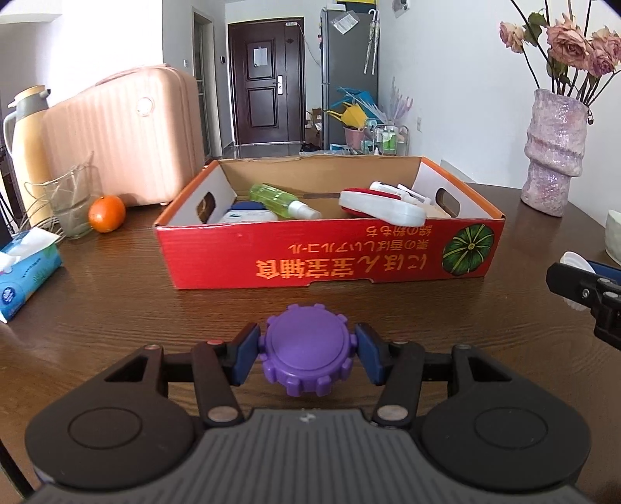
Of the pink suitcase at (128,140) and the purple notched cap at (307,349), the camera is farther from the pink suitcase.
Of the green spray bottle at (283,200) and the red cardboard box at (330,256), the camera is farther from the green spray bottle.
Of point (221,50) and point (233,113), the camera is farther from point (233,113).
